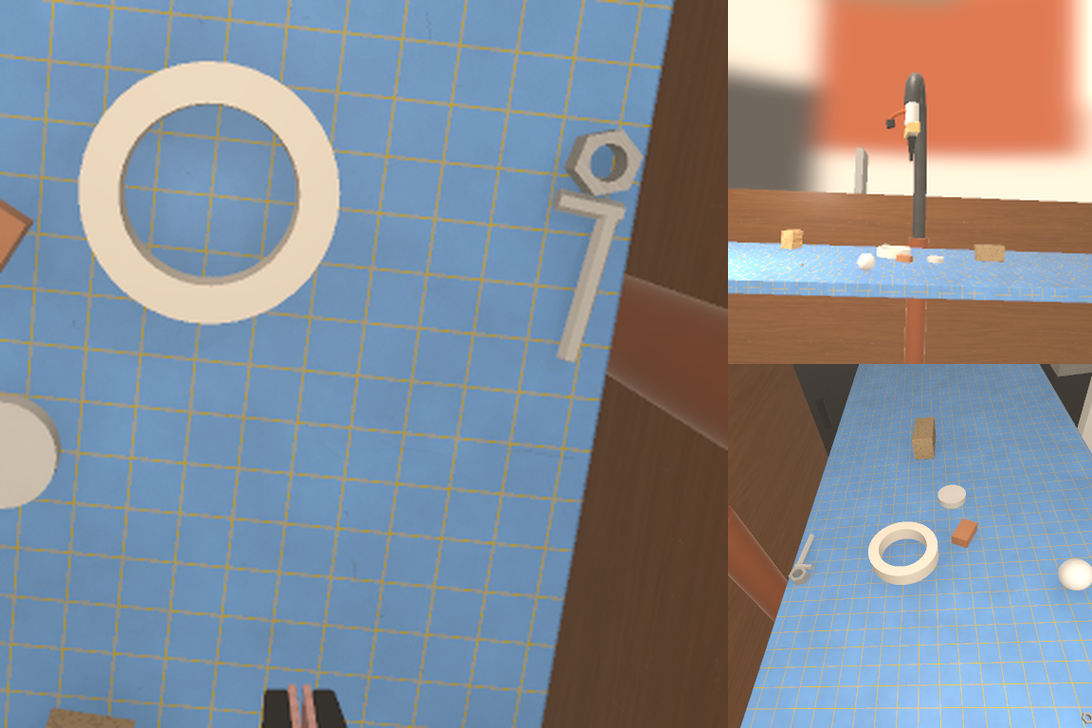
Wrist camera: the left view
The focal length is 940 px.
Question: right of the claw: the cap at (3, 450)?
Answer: No.

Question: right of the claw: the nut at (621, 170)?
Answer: Yes.

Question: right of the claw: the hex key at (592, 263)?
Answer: Yes.

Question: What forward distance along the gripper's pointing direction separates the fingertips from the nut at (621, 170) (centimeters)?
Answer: Around 30.3cm.

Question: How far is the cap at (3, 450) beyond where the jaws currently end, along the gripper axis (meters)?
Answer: Around 0.301m.

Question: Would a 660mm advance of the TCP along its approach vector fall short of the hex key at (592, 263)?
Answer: No.

